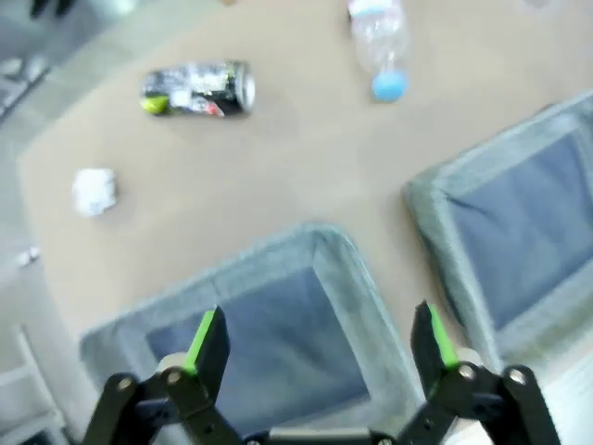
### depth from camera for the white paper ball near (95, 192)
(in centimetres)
33.3 cm, roughly.

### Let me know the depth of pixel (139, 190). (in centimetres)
The depth is 35.3 cm.

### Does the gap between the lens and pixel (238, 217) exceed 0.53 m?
Nope.

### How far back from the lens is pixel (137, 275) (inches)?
About 13.9 in from the camera.

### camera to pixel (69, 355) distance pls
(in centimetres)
Estimated at 117.2 cm.

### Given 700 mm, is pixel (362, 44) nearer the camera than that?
Yep.

